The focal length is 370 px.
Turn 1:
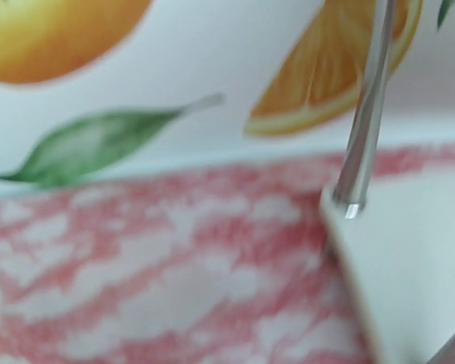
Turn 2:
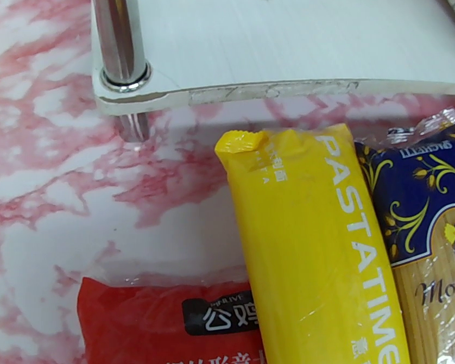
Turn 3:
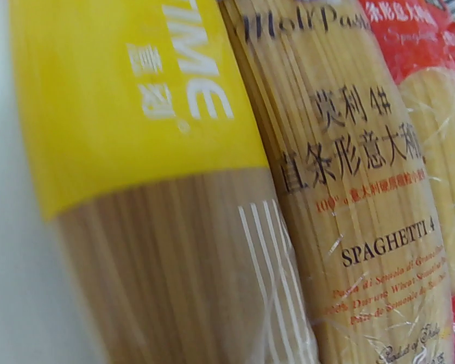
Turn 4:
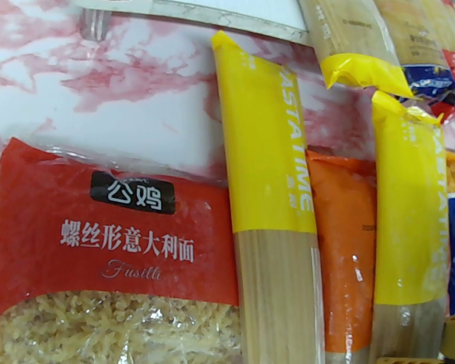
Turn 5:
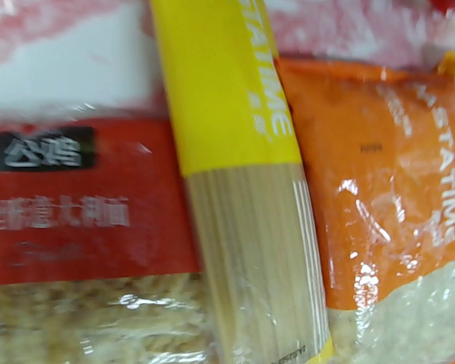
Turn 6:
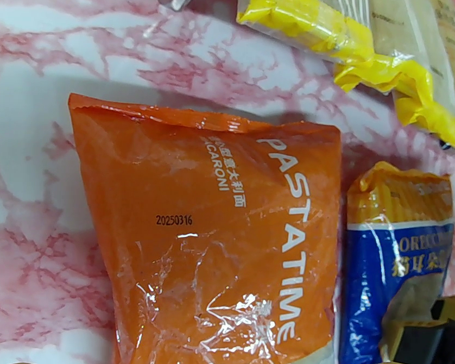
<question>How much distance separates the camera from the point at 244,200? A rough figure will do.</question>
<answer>17 centimeters.</answer>
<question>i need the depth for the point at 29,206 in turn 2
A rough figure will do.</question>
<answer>23 centimeters.</answer>
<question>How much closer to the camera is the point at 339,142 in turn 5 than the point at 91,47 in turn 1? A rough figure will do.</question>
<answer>15 centimeters.</answer>
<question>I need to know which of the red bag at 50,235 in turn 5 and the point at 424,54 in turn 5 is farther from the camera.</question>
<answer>The point at 424,54 in turn 5.</answer>
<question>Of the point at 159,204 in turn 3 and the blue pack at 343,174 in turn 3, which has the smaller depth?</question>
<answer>The point at 159,204 in turn 3.</answer>
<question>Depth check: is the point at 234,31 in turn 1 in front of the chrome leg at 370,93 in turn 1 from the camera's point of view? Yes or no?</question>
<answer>No.</answer>
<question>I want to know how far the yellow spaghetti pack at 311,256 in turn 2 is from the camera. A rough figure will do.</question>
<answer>17 centimeters.</answer>
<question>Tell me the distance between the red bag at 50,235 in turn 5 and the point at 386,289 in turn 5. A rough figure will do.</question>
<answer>19 centimeters.</answer>
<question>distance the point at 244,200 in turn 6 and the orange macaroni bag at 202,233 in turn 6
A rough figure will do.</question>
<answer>3 centimeters.</answer>
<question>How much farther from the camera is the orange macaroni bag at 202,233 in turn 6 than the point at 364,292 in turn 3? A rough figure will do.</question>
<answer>4 centimeters.</answer>
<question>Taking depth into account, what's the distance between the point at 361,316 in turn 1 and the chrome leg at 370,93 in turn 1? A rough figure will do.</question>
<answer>14 centimeters.</answer>
